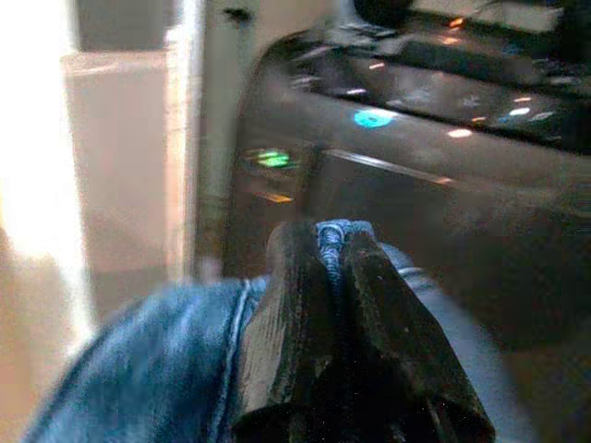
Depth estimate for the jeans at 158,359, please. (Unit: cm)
Along the camera's viewing axis, the jeans at 158,359 is 8.7 cm out.

